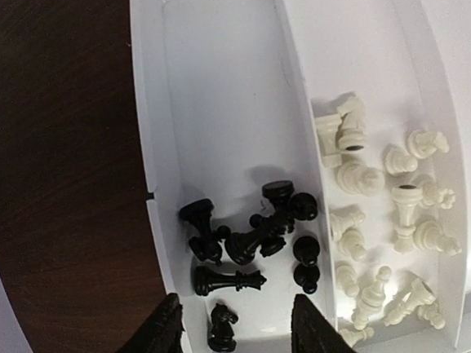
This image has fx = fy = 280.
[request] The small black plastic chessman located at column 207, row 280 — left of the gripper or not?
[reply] yes
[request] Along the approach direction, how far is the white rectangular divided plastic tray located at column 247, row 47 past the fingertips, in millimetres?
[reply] 110 mm
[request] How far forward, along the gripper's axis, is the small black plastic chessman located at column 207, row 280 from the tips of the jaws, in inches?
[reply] 2 in
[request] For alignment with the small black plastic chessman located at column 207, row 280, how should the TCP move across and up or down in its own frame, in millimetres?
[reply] 17 mm left, 36 mm down
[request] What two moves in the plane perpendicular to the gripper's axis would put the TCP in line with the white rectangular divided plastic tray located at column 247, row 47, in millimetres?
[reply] 6 mm right, 87 mm up
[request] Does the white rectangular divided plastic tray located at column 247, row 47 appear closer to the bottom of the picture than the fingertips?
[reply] no
